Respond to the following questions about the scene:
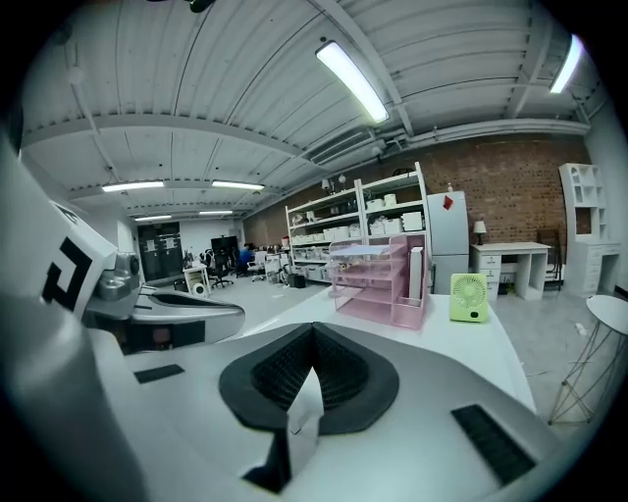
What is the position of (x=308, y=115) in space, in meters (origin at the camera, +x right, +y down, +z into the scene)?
(-0.051, -1.943, 1.700)

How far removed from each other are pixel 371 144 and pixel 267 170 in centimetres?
239.8

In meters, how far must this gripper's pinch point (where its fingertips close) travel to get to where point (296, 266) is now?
3.545

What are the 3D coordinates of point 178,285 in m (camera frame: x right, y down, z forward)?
(-3.900, 1.052, 3.377)

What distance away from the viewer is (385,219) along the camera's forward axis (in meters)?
2.217

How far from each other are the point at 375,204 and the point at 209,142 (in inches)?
114.08

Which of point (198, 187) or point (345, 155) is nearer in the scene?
point (345, 155)

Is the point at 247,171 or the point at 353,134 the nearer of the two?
the point at 353,134

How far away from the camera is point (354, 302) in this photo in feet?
2.074

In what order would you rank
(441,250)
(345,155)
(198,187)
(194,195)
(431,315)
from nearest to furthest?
(431,315)
(441,250)
(345,155)
(198,187)
(194,195)

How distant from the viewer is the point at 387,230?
2.133 metres

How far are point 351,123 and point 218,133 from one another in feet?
6.360

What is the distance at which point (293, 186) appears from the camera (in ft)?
14.099

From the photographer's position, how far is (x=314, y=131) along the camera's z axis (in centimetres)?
211.2

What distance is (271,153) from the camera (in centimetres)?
257.9

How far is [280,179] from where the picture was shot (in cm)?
390.2

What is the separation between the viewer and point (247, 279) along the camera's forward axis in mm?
4678

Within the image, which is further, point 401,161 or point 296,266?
point 296,266

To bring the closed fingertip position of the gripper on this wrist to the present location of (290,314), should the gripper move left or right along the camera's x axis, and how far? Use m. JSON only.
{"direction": "left", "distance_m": 0.085}

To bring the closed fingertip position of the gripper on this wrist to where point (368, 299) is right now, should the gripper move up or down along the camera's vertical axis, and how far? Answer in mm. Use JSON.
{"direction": "down", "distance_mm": 118}

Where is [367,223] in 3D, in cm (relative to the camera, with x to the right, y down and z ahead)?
(95.0, -45.9, 243.5)

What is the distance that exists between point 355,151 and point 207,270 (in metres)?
5.231

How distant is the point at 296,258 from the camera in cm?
367.6

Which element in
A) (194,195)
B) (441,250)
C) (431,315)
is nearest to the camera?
(431,315)

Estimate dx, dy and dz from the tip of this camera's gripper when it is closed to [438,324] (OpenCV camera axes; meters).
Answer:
(0.408, 0.184, 0.251)

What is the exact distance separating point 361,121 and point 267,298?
11.735ft

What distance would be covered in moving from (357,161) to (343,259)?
9.734 feet
